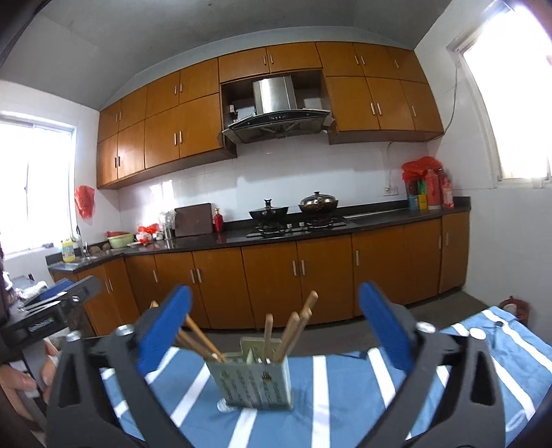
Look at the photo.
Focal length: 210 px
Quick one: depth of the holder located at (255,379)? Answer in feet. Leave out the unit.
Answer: 0.9
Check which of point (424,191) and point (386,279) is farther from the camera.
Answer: point (424,191)
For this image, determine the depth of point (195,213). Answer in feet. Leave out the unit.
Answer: 6.6
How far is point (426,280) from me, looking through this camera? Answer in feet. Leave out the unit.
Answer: 4.5
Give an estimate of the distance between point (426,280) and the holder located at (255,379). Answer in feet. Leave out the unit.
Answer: 5.6
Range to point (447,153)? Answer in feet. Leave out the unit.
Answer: 4.9
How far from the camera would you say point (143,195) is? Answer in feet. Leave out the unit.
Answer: 7.0
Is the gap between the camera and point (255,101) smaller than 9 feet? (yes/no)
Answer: yes
